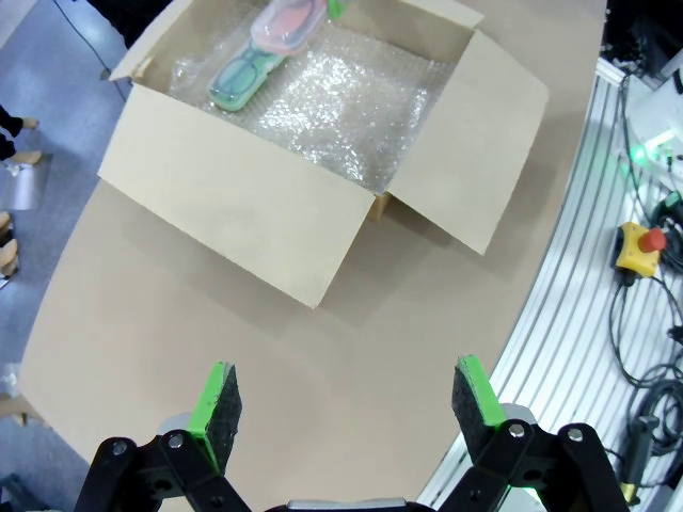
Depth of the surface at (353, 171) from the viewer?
Roughly 46.5 centimeters.
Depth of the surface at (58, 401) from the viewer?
Roughly 43.9 centimeters.
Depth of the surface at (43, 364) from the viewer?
Roughly 44.9 centimeters.
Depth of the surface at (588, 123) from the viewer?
Roughly 62.4 centimeters.
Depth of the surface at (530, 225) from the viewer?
Roughly 45.4 centimeters.
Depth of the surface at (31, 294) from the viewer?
Roughly 140.8 centimeters.
